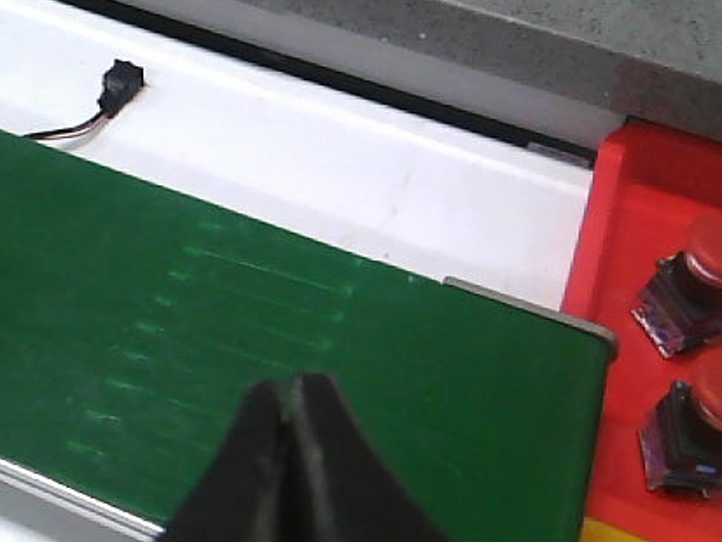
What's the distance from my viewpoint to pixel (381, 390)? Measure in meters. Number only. 0.359
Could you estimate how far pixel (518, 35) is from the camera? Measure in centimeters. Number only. 47.8
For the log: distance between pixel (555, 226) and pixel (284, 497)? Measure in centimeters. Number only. 44.5
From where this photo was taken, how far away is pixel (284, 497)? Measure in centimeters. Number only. 8.9
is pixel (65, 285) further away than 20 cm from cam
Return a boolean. True
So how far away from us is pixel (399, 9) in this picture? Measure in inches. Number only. 19.3
